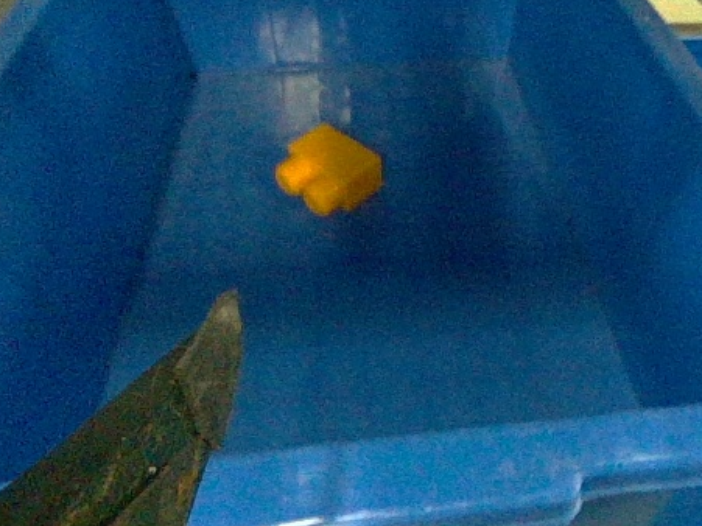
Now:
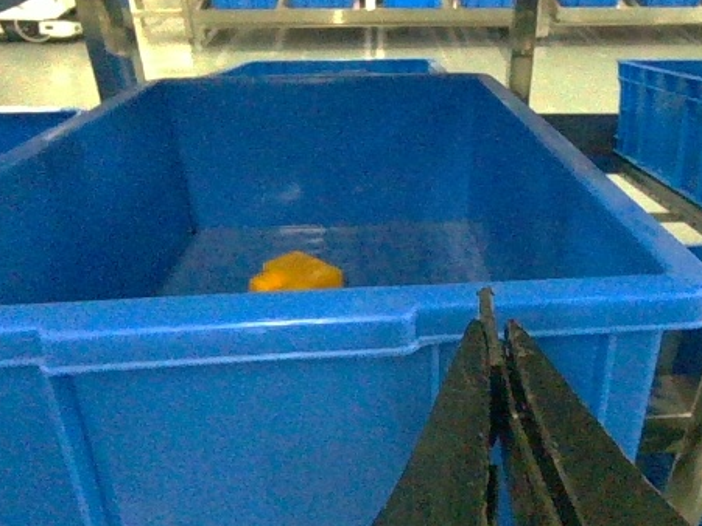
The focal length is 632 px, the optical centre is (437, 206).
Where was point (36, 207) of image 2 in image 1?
[17, 151]
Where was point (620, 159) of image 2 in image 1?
out of view
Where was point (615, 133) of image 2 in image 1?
out of view
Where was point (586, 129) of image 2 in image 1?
out of view
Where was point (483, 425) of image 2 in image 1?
on the gripper
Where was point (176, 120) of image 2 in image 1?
out of view
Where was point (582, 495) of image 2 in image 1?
on the gripper
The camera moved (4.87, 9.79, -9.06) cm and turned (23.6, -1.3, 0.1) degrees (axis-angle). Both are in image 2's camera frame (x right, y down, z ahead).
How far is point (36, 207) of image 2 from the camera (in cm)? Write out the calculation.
Match in image 1: (17, 151)
Lens distortion: small
Without the rotation = (17, 151) rotated by (-23.6, 1.3, -0.1) degrees = (17, 419)
Shift in y = 419 - 207 = 212 px
Pixels from centre = 419 - 206 = 213 px
Depth = (focal length · move down - pixels from centre · move ahead) / shift = (632 · 9.79 - 213 · (-9.06)) / 212 = (6187.28 - (-1929.78)) / 212 = 8117.06 / 212 = 38.3 cm
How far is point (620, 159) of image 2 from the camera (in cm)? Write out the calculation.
Match in image 1: out of view, so can't triangulate
Depth ≈ 110.2 cm
